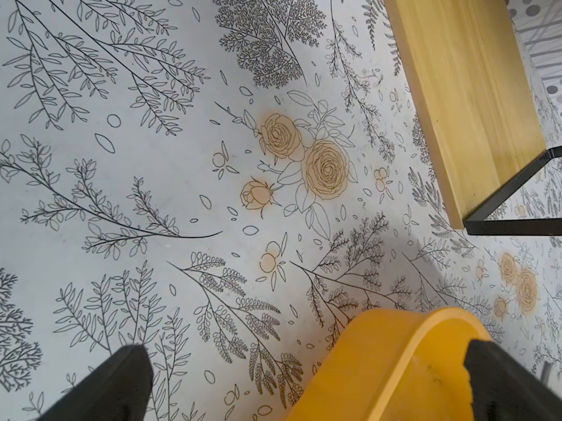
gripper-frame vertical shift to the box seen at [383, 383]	0.069 m down
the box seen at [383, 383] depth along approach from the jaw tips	0.036 m
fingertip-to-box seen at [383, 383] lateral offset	0.038 m right
